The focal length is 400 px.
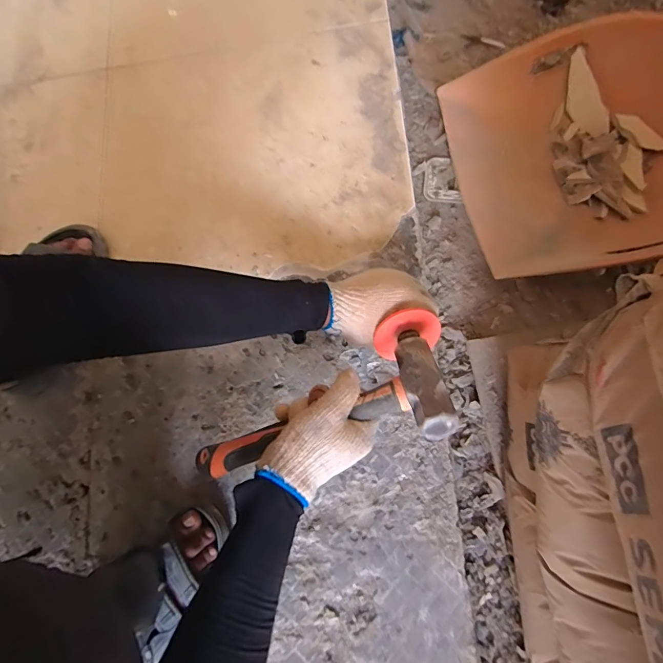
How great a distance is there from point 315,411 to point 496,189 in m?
0.540

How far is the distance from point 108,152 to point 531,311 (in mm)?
760

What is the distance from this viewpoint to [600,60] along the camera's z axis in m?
0.680

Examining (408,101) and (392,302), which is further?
(408,101)

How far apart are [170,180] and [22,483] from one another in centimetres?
51.4

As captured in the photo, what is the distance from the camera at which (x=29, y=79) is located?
2.416 ft

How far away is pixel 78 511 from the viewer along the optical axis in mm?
566

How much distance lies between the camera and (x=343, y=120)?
648mm

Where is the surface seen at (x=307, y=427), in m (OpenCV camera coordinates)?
(-0.023, 0.090, 0.377)

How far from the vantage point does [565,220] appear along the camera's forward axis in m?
0.666

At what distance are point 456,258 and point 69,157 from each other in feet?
2.251

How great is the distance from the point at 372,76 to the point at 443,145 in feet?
0.551

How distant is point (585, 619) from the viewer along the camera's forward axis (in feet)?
1.174

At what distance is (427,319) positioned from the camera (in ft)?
1.499

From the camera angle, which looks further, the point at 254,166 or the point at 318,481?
the point at 254,166

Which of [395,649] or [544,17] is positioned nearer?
[395,649]

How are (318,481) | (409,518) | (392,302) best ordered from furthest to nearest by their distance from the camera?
(409,518) > (392,302) > (318,481)

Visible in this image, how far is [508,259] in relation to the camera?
2.024 feet

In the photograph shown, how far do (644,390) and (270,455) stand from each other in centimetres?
30.4

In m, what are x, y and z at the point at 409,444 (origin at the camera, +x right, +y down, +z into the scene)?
(0.104, 0.151, 0.536)

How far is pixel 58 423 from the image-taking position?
594 millimetres

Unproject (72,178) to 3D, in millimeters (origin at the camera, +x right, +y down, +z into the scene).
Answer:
(-438, -260, 678)

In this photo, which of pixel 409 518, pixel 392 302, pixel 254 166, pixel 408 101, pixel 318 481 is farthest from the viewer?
pixel 408 101
